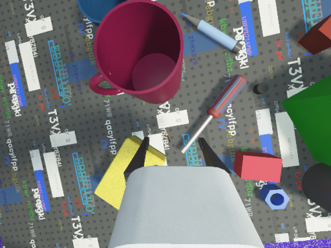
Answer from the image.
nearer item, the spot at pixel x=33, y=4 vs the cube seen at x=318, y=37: the cube seen at x=318, y=37
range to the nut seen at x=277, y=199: 221 mm
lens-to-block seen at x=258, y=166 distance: 201 mm
